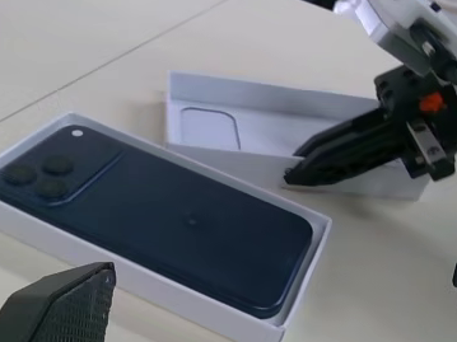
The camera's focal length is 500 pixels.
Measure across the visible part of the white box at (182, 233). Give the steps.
Physical size ≈ 16.7 cm
Edge pixels: (3, 152), (304, 289)
Size in pixels = √((304 − 3)² + (289 − 152)²) = 331 px
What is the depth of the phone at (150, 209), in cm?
25.8
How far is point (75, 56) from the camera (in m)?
0.375
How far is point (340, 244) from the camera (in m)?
0.296
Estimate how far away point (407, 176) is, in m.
0.325
